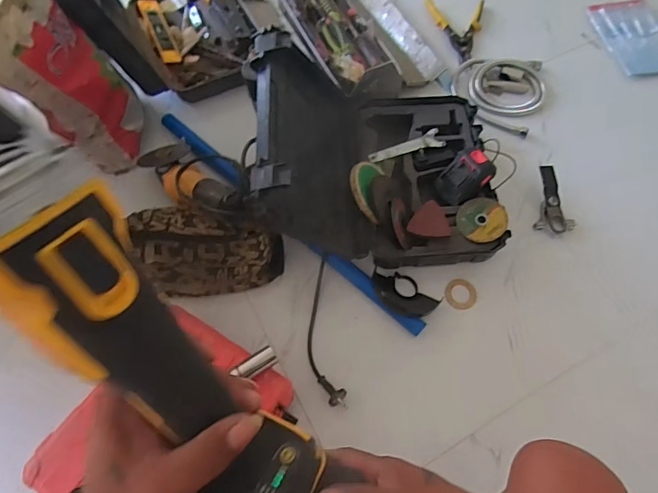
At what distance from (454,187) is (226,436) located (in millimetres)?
707

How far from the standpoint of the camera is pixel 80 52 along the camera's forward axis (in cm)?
75.4

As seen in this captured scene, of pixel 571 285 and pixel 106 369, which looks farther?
pixel 571 285

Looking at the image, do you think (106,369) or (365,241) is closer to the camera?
(106,369)

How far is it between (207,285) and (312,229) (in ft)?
0.701

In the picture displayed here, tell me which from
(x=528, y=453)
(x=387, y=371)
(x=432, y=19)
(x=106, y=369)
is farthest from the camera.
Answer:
(x=432, y=19)

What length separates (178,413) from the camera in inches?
10.13

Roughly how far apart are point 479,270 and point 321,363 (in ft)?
1.142

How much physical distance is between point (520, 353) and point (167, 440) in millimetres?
691

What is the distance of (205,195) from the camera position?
0.763 meters

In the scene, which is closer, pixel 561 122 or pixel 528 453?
pixel 528 453

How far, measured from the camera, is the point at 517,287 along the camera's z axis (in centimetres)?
83.5

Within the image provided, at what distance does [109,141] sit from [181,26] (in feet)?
1.249

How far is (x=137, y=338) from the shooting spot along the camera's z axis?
24.1 centimetres

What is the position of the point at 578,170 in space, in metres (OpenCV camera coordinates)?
(0.527, -0.162, 0.916)

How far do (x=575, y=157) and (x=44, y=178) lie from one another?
983mm

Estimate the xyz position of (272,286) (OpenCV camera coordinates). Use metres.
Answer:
(-0.105, 0.075, 0.843)

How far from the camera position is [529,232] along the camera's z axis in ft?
2.901

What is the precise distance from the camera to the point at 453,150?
906 millimetres

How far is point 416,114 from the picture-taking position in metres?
0.949

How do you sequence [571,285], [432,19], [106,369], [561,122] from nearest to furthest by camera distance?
[106,369] < [571,285] < [561,122] < [432,19]

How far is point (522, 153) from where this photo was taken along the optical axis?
0.946 metres

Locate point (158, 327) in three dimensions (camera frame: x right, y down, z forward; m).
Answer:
(-0.092, 0.044, 0.249)
